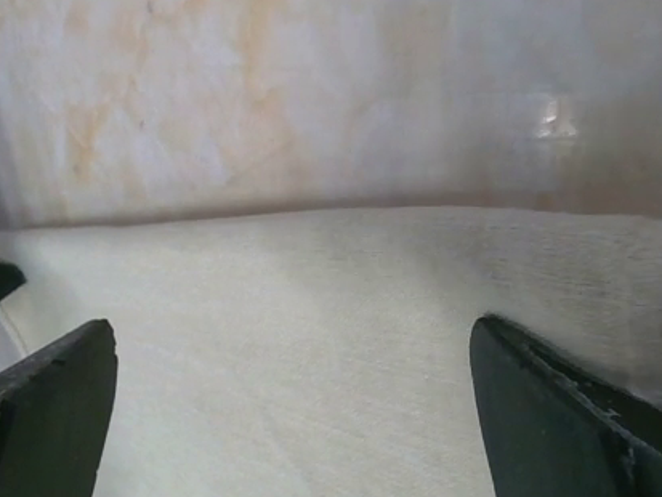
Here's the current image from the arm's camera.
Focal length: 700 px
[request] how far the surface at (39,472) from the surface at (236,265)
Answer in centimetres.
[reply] 12.6
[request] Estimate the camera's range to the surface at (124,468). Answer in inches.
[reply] 15.9
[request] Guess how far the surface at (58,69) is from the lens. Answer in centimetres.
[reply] 31.6
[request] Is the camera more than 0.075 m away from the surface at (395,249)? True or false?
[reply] True
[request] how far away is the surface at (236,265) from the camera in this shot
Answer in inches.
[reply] 8.9
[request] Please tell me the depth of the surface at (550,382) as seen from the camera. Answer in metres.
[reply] 0.108
